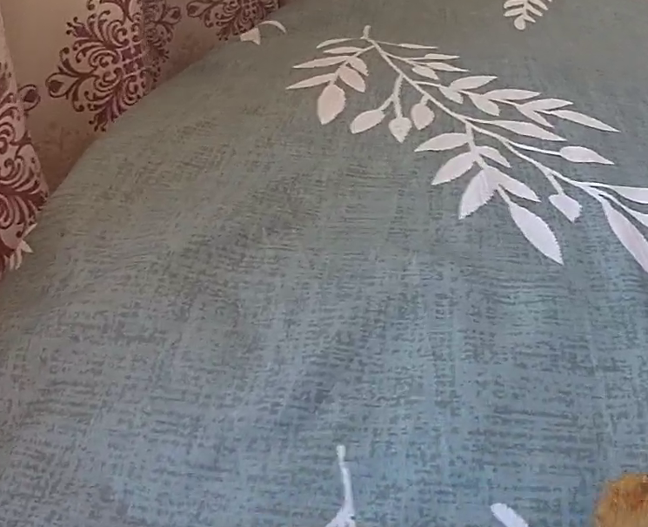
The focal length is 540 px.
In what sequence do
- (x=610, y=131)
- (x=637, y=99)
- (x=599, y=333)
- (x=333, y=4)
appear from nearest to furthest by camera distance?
(x=599, y=333) → (x=610, y=131) → (x=637, y=99) → (x=333, y=4)

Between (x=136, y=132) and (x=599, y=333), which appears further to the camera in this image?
(x=136, y=132)

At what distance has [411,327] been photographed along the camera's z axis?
0.581 ft

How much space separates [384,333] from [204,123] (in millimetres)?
199

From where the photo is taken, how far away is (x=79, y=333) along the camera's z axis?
189mm

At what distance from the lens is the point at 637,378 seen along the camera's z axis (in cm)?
14.7

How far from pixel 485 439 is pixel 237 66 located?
13.89 inches

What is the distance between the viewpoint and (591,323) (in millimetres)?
168

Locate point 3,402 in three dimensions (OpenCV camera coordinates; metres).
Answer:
(-0.122, 0.042, 0.170)

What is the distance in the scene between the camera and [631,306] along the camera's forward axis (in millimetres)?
171

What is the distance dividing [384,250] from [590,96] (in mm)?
227

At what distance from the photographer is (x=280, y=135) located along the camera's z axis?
299mm

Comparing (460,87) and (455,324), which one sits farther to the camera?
(460,87)

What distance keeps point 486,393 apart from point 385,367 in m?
0.033

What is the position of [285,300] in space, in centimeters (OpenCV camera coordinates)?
(-1.4, 1.3, 19.4)

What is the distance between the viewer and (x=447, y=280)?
19.2 centimetres

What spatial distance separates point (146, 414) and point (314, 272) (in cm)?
8.1

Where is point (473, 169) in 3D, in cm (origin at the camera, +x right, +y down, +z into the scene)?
(7.2, -4.9, 25.9)

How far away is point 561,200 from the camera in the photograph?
0.233m

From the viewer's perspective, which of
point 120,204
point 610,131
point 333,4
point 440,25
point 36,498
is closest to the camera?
point 36,498

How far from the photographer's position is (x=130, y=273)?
0.210 metres

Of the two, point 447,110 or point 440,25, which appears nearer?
point 447,110
